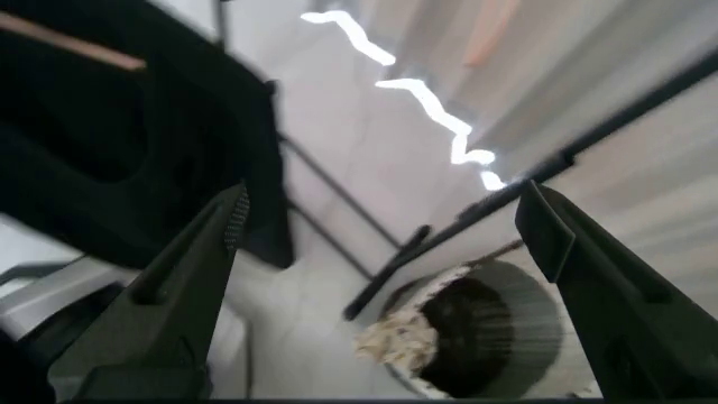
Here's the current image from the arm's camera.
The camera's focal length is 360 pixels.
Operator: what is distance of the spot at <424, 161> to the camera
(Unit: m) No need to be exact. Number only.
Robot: 1.29
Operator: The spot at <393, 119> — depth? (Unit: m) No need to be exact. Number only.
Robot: 1.32
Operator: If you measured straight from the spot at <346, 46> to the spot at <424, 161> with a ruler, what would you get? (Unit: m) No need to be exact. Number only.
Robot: 0.54
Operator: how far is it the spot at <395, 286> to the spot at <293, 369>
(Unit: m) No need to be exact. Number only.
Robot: 0.37
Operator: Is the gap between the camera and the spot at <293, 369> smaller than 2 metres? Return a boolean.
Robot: True
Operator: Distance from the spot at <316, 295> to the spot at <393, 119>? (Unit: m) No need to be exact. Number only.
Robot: 0.68
